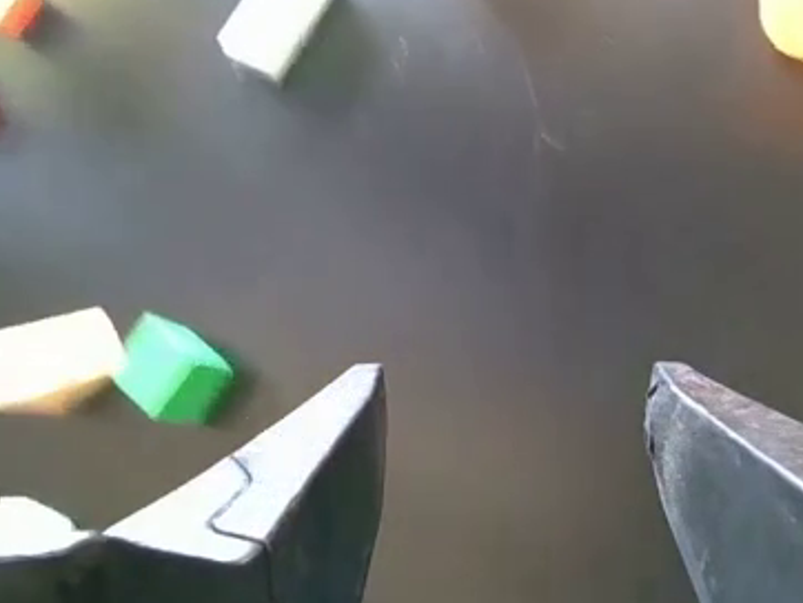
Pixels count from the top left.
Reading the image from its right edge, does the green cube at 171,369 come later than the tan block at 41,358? no
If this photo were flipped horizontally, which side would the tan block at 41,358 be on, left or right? right
